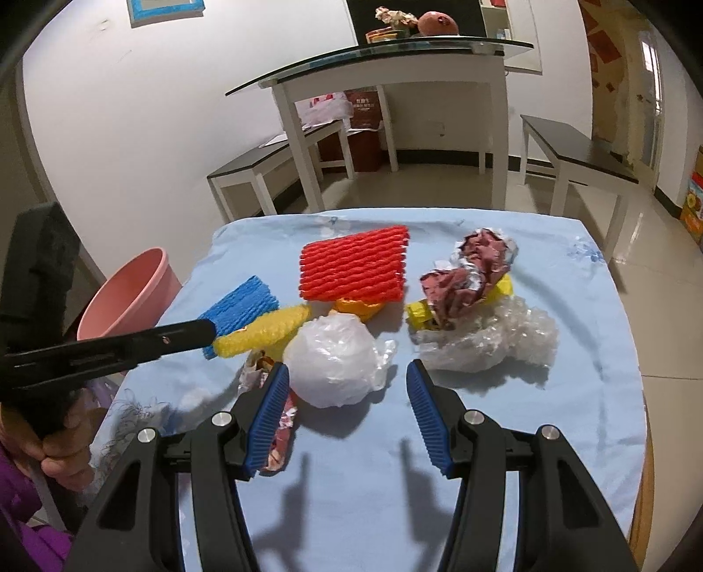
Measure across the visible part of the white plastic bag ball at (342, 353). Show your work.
Actual size ≈ 5.9 cm
Endpoints: (310, 405), (362, 323)
Apparent size = √((362 - 310)² + (405 - 323)²) = 97 px
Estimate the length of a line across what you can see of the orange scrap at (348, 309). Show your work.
Actual size ≈ 3.5 cm
Endpoints: (332, 308), (377, 313)
Apparent size = √((377 - 332)² + (313 - 308)²) = 45 px
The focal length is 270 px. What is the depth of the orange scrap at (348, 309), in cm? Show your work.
Depth = focal length · actual size / apparent size = 270 · 3.5 / 45 = 21.0 cm
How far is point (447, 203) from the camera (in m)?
1.268
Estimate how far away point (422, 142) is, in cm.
157.7
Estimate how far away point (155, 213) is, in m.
0.843
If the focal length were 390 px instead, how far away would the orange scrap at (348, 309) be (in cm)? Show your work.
Depth = focal length · actual size / apparent size = 390 · 3.5 / 45 = 30.3 cm
